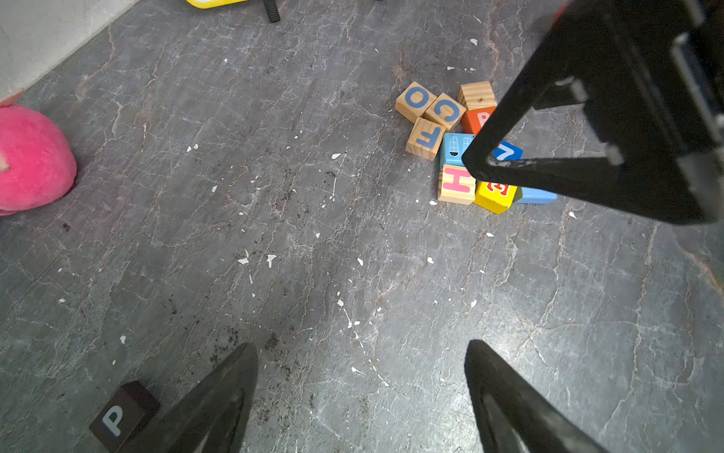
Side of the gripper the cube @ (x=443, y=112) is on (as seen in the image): right
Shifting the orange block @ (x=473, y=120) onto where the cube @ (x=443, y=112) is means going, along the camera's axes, 28 mm to the left, 9 mm up and 4 mm forward.
